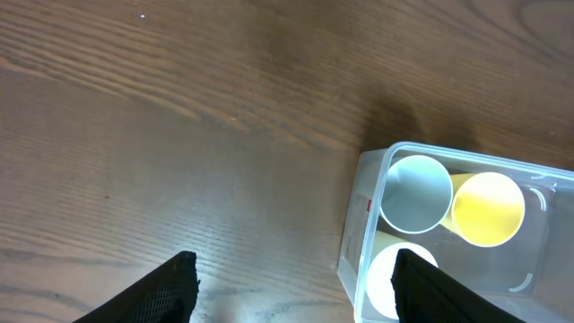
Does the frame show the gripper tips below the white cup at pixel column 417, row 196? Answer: yes
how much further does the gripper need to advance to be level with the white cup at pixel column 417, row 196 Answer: 20.6 cm
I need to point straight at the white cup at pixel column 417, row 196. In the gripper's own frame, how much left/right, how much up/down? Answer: right 14.4 cm, down 10.6 cm
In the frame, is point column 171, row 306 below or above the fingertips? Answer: below
